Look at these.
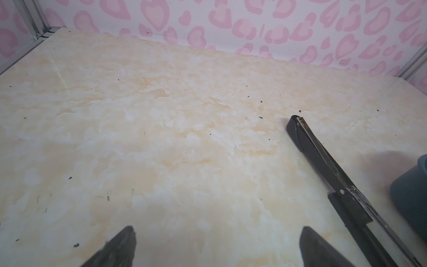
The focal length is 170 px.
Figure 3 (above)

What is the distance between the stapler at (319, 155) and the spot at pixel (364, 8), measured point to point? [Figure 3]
51.7cm
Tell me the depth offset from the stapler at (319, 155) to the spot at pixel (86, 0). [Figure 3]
17.4cm
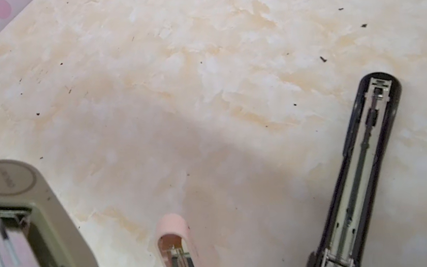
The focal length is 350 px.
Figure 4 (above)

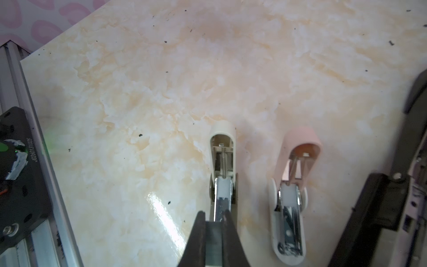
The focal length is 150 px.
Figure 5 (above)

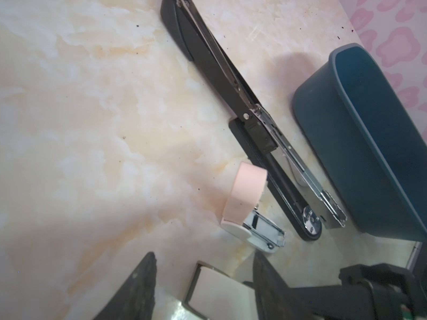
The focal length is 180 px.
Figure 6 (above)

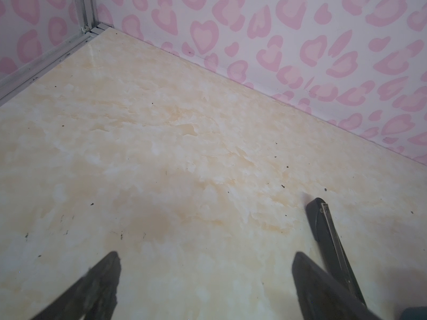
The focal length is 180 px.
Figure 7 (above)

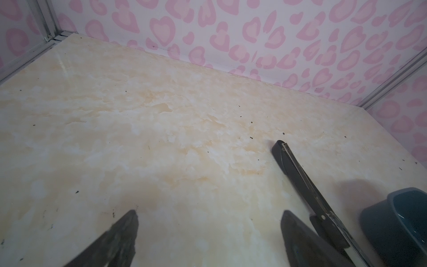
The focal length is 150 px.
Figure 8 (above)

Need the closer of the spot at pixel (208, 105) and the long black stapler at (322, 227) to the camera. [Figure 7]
the long black stapler at (322, 227)
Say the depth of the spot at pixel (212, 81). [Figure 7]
45.6cm
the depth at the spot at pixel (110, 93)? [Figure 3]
32.0cm
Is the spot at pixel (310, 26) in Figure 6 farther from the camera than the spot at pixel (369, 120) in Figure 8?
no
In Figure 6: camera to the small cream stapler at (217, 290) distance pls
11.4cm
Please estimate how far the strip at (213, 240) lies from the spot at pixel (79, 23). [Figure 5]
47.1cm
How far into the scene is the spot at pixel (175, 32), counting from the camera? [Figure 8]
45.2cm
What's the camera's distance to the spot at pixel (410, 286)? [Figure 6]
11.9cm
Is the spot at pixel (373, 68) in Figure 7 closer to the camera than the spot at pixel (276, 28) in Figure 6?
no
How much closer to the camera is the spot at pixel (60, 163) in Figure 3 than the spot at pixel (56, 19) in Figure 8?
18.5cm
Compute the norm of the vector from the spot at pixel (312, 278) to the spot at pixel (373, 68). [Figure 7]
57.7cm
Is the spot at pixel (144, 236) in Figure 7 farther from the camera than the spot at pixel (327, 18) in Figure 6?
no
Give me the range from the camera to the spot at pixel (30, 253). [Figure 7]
17.7cm
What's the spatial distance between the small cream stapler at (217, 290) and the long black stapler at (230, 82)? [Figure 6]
16.2cm
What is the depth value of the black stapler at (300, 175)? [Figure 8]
27.7cm
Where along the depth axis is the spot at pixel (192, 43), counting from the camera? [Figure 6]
17.9cm
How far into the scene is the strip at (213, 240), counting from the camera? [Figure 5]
7.7cm
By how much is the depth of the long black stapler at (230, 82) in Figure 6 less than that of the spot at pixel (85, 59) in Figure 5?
9.9cm
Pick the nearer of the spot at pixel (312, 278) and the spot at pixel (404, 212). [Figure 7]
the spot at pixel (312, 278)
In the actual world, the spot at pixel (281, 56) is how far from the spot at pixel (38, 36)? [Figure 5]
55.4cm
